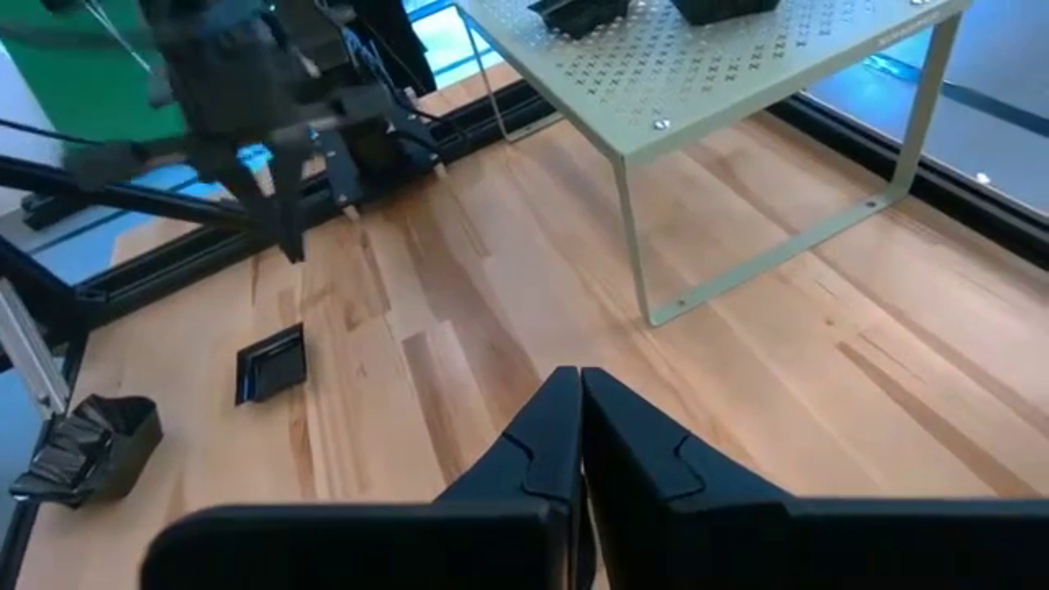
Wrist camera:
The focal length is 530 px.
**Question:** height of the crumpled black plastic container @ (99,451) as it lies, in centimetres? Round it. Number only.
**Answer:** 4

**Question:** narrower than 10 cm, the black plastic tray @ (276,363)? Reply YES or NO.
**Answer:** YES.

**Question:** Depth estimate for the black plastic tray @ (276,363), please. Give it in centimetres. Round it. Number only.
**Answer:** 45

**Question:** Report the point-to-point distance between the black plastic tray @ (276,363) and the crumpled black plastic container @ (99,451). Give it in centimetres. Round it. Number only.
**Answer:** 14

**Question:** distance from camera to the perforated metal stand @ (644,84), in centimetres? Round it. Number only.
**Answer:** 32

